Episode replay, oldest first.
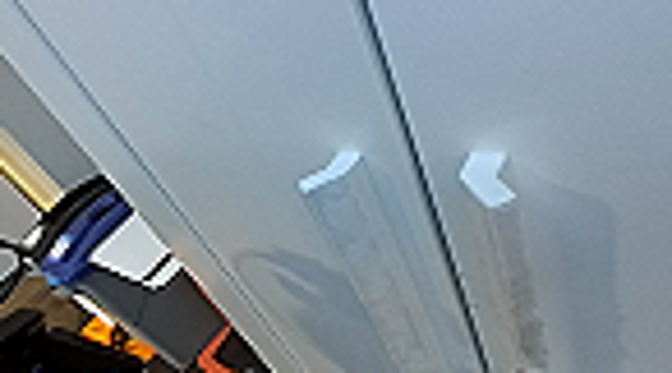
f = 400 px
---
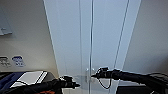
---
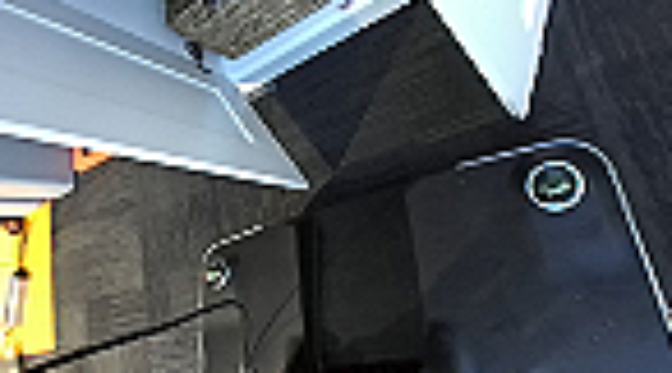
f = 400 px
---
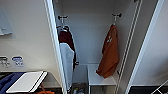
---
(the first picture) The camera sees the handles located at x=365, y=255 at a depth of 20.9 centimetres.
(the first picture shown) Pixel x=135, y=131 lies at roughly 31.9 centimetres from the camera.
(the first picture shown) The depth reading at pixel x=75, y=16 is 25.4 centimetres.
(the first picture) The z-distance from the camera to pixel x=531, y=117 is 13.7 centimetres.
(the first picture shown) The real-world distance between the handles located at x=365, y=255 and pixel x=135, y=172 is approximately 27.0 centimetres.
